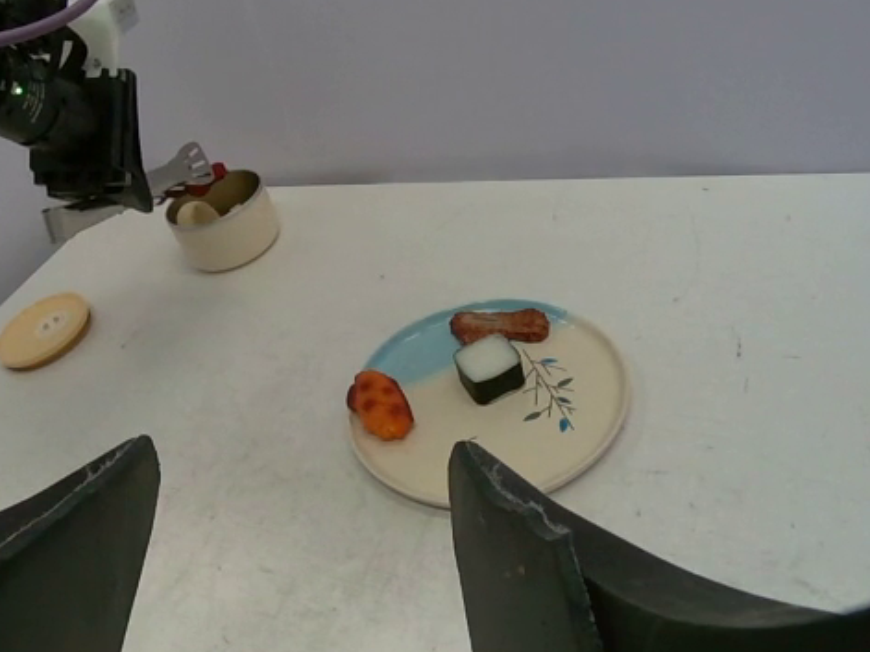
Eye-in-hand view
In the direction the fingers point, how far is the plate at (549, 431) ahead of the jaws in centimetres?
20.9 centimeters
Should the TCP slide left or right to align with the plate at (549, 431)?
right
